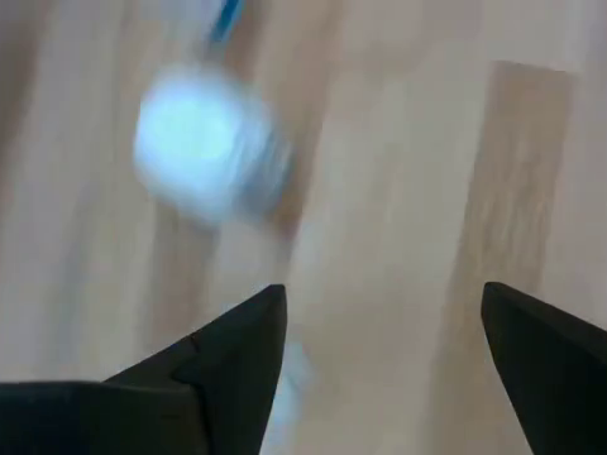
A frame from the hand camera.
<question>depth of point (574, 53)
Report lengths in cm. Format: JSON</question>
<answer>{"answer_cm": 21.6}</answer>
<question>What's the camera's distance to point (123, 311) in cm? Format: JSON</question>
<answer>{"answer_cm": 24.8}</answer>
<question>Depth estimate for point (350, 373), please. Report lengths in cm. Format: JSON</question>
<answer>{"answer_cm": 22.2}</answer>
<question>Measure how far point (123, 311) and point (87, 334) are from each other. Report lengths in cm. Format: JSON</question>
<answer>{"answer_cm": 2.5}</answer>
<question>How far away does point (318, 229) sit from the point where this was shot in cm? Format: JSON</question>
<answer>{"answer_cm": 23.3}</answer>
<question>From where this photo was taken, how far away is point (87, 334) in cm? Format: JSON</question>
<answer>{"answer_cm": 25.0}</answer>
